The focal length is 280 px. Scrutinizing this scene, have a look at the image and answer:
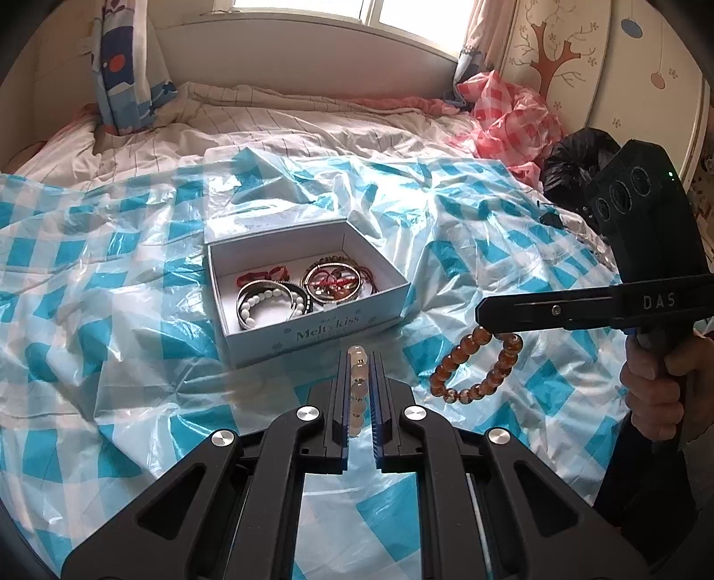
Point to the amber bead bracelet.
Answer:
(473,368)

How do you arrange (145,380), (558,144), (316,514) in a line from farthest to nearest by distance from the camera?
(558,144), (145,380), (316,514)

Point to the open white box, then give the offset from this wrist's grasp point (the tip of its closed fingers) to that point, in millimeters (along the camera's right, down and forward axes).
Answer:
(313, 333), offset (-36, 2, 104)

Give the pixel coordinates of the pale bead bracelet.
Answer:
[357,379]

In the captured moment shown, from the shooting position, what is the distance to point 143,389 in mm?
172

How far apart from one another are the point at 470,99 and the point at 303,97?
2.550 ft

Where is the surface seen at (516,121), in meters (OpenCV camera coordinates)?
(0.671, -0.704, 0.835)

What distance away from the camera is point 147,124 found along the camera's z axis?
0.550m

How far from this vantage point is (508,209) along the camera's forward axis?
558 mm

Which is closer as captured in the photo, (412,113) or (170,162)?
(170,162)

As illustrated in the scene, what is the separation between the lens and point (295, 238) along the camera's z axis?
1.075ft

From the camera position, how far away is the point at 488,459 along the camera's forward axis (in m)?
0.060

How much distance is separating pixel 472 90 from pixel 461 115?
156mm

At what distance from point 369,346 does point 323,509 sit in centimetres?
15.8

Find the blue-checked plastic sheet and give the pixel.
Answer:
(112, 357)

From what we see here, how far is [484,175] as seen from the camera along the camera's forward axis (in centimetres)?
67.8

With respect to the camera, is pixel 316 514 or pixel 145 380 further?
pixel 145 380

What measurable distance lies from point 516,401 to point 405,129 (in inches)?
39.33

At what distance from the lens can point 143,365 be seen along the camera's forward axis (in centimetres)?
17.9

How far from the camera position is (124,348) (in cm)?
17.3

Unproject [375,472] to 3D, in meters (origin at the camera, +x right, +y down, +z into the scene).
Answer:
(0.015, 0.139, 0.177)
